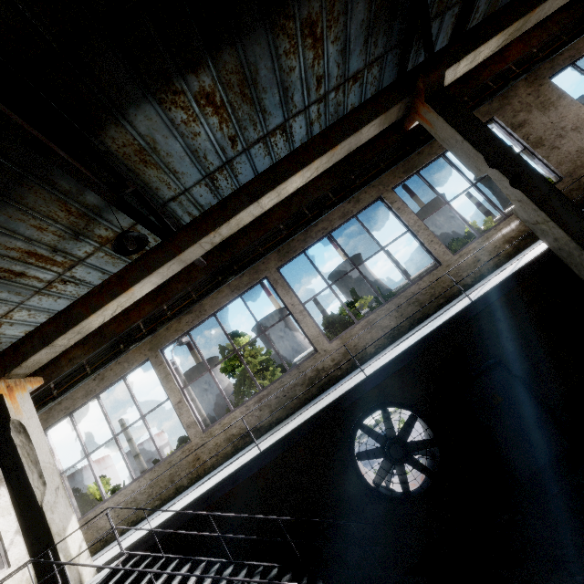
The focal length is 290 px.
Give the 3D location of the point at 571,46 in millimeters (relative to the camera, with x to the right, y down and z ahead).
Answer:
(8388, -7376, 8758)

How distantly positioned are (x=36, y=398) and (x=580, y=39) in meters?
19.3

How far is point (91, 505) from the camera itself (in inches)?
1449

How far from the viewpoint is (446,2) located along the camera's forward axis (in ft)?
21.7

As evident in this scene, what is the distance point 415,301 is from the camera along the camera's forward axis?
773 cm

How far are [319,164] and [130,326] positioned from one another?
7025 millimetres

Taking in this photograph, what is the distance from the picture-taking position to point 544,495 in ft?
19.6

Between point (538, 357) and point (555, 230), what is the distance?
12.5ft

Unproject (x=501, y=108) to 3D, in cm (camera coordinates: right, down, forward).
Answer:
(618, -543, 862)

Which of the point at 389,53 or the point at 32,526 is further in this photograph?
the point at 389,53

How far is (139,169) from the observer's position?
5.61 m

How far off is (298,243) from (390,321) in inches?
132

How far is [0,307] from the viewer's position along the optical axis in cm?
638

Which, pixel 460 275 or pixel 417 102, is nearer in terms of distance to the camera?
pixel 417 102

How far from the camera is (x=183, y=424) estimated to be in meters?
7.82

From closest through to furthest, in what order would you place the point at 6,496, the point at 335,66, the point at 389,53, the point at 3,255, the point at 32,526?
the point at 32,526, the point at 3,255, the point at 335,66, the point at 389,53, the point at 6,496

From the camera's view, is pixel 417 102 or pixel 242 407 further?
pixel 242 407

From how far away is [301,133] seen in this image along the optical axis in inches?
289

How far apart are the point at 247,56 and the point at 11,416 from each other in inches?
301

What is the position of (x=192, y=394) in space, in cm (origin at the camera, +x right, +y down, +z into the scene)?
(-426, 442, 1256)

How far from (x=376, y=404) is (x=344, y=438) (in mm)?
1155

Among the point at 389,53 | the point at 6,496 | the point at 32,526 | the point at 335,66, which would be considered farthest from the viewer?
the point at 6,496

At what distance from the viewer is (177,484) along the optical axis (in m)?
7.52
